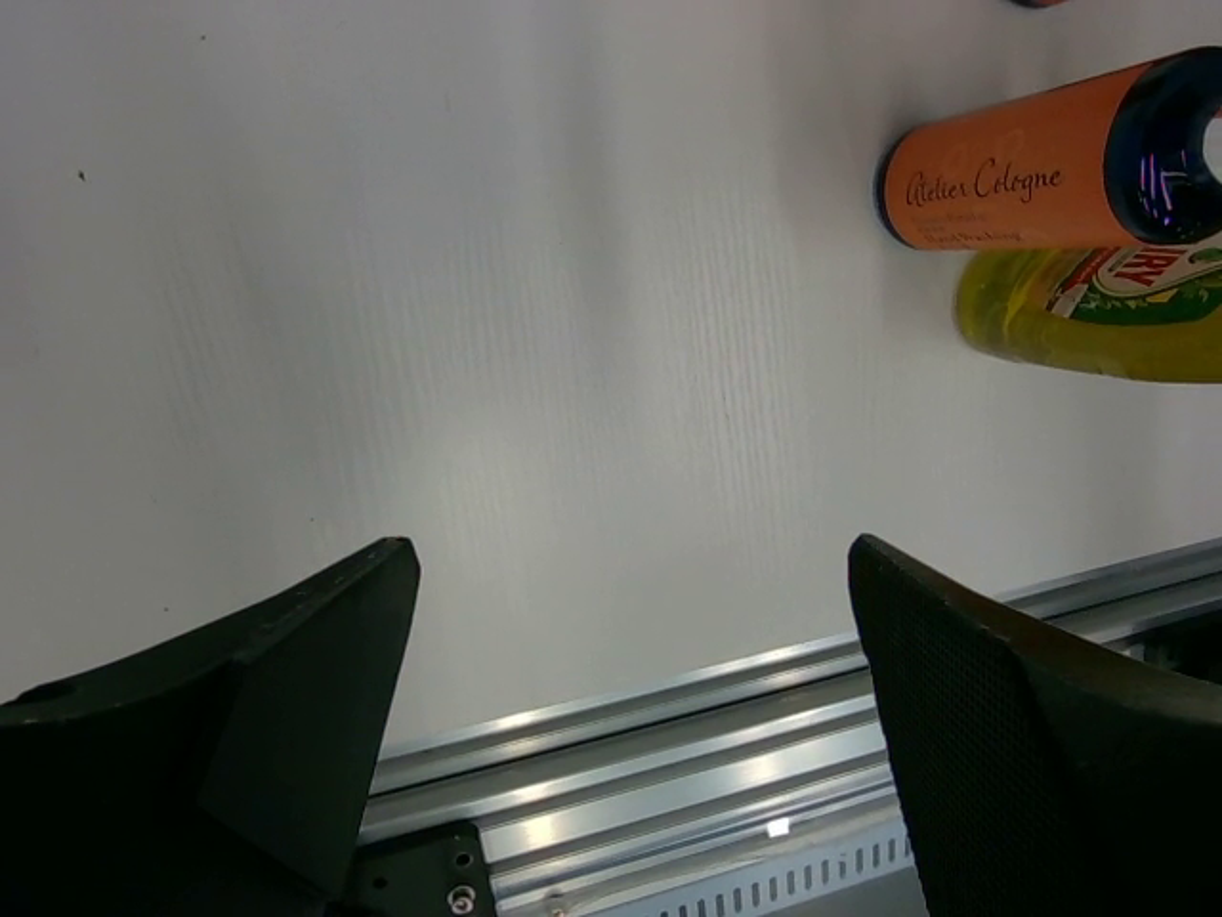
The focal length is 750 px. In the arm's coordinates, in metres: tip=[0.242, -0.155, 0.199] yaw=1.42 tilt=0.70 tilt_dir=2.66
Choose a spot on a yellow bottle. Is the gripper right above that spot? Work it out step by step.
Yellow bottle: at (1131, 314)
Where the gripper would land: (517, 416)
Gap right in the image ≈ 0.222 m
Gap up in the image ≈ 0.044 m
Image right, in the arm's axes = (cos(yaw), sin(yaw)) = (cos(1.42), sin(1.42)) = (0.150, 0.989)
Image up, in the arm's axes = (-sin(yaw), cos(yaw)) = (-0.989, 0.150)
Move = gap right * image right + gap up * image up = 0.222 * (0.150, 0.989) + 0.044 * (-0.989, 0.150) = (-0.010, 0.226) m
Target = tip + move = (0.242, -0.155) + (-0.010, 0.226) = (0.232, 0.071) m
Length of the move = sqrt((-0.010)^2 + 0.226^2) = 0.226 m
Lined up (within 0.02 m)? 0.226 >= 0.02, so no
